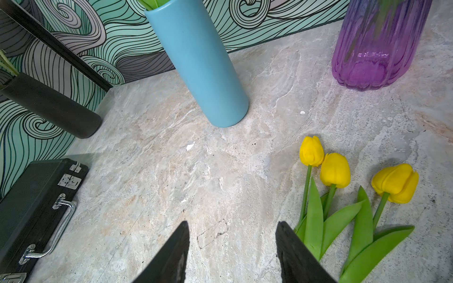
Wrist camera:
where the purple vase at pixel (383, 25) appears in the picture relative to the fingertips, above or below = Above.
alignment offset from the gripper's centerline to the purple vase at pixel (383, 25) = Right: 19.8 cm, then up: 12.1 cm.
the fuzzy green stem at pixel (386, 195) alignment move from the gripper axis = Right: 18.5 cm, then down: 5.3 cm.
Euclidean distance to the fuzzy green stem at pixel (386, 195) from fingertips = 20.9 cm.
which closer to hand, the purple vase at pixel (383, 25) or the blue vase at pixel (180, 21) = The blue vase.
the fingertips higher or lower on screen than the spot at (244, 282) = Higher.
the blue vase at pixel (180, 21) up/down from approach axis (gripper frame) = Up: 12.4 cm.
